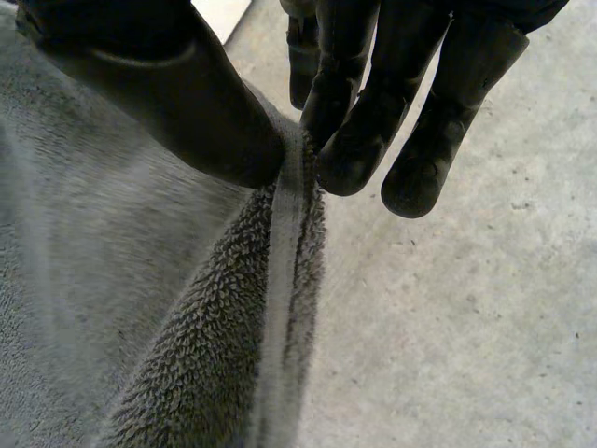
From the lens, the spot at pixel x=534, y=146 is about 59 cm away.
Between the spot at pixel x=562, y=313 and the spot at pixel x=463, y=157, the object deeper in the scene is the spot at pixel x=463, y=157.
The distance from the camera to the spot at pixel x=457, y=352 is 58 cm.
